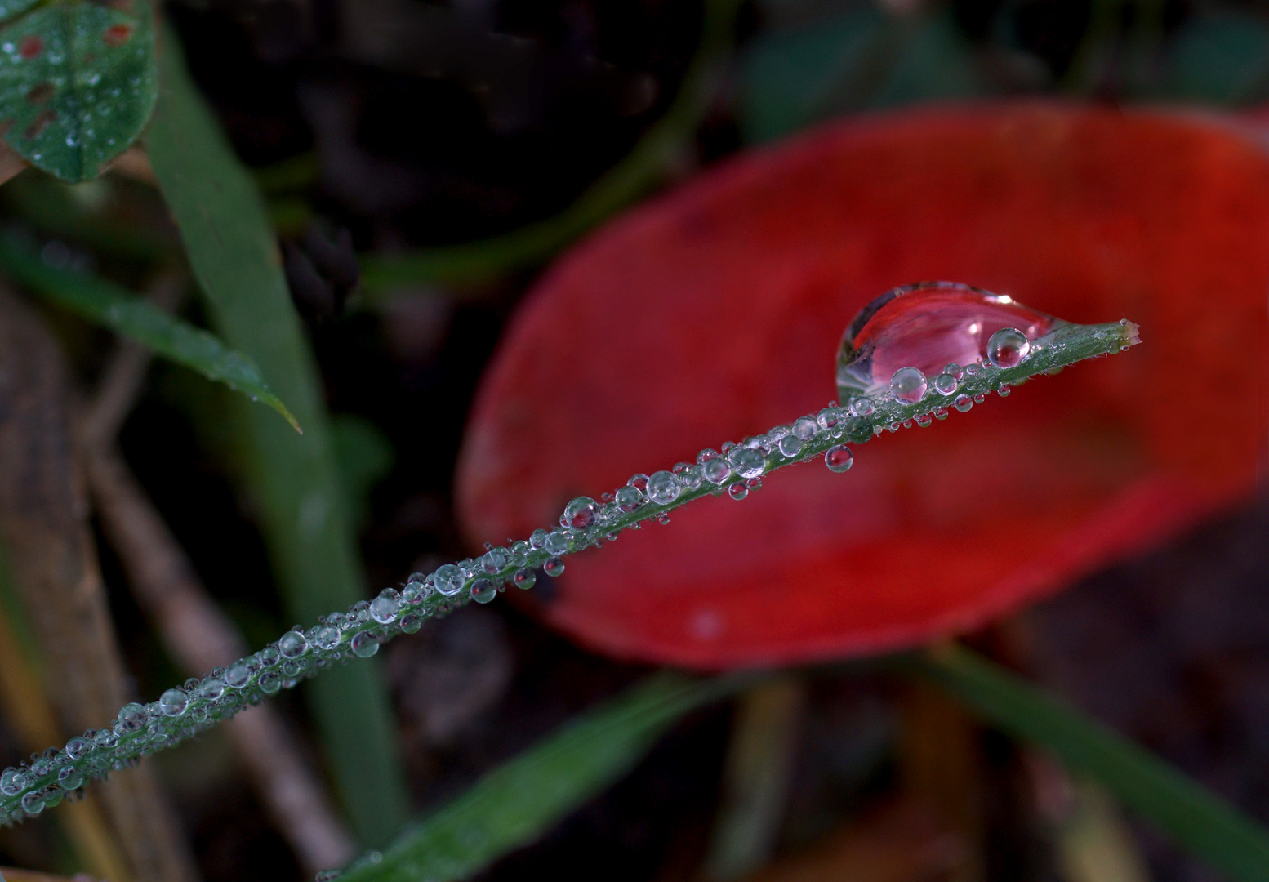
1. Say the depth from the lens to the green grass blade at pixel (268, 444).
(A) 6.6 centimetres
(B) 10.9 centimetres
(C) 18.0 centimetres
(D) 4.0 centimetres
D
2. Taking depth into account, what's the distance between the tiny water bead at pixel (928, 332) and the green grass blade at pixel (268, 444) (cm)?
1.9 centimetres
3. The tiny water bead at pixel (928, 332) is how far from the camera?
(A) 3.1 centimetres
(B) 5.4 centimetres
A
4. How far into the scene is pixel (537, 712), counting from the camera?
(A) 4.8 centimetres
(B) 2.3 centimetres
A
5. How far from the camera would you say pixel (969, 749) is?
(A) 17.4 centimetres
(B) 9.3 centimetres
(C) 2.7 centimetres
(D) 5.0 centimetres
D
